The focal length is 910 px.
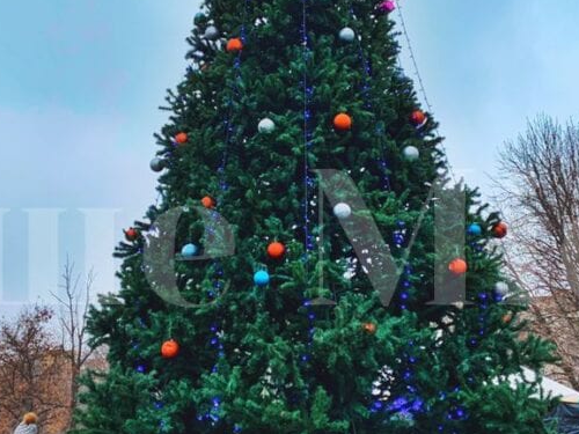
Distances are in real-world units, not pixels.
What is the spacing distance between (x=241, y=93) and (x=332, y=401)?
2.96 m

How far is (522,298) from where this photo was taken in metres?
8.74

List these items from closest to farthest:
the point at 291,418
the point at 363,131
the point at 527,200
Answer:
the point at 291,418, the point at 363,131, the point at 527,200

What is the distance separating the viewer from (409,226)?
8062 mm

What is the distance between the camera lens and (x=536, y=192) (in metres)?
30.5

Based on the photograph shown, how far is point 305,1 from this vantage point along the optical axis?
874 cm

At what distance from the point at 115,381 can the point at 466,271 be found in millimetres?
3152

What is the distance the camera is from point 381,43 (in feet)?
29.2

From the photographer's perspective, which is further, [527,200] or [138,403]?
[527,200]

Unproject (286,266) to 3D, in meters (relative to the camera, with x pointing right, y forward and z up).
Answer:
(-0.02, 7.66, -0.42)

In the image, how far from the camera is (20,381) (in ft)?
141

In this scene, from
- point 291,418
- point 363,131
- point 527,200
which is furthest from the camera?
point 527,200

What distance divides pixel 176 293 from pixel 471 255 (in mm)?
2655

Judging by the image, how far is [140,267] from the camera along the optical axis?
8.32 meters

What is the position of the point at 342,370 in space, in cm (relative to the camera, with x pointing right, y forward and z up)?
(43, 743, -125)

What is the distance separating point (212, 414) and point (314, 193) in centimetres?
219

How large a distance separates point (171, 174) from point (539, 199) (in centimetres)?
2354

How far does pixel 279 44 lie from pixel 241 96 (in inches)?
28.3

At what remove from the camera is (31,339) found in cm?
3960

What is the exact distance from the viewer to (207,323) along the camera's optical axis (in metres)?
7.85

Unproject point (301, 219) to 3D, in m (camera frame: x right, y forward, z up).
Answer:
(0.11, 8.16, -0.02)

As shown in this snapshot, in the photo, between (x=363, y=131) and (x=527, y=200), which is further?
(x=527, y=200)
